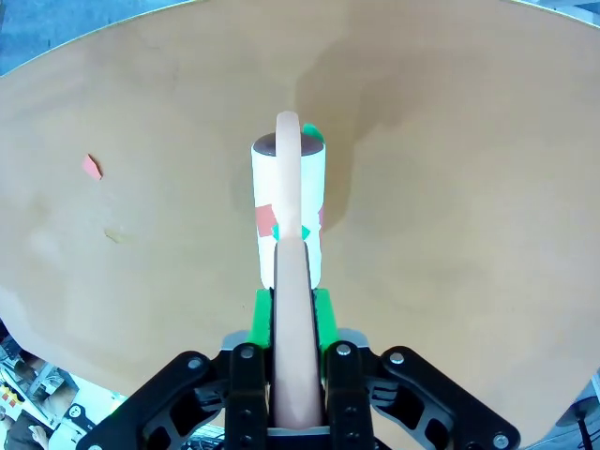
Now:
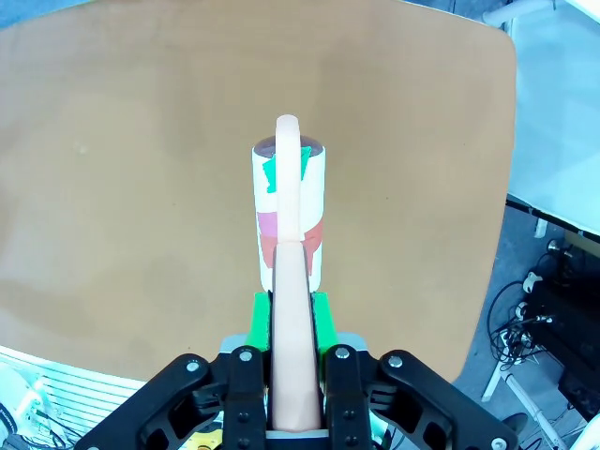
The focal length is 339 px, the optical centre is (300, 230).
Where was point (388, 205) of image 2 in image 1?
[509, 310]
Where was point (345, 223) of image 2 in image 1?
[453, 330]
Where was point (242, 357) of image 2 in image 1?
on the gripper
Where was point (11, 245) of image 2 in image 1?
[71, 308]
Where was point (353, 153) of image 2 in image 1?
[477, 255]
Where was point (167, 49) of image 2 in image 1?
[193, 105]
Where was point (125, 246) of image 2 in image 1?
[191, 332]
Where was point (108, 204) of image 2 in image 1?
[163, 293]
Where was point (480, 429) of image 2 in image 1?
on the gripper
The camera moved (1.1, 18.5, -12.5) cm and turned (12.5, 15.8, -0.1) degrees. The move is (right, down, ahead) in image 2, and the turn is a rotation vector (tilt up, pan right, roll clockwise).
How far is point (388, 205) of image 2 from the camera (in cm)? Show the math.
Match in image 1: (509, 310)
Lens distortion: too large to triangulate
Depth: about 44.6 cm
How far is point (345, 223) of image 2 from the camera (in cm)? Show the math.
Match in image 1: (453, 330)
Lens distortion: too large to triangulate
Depth: about 44.8 cm
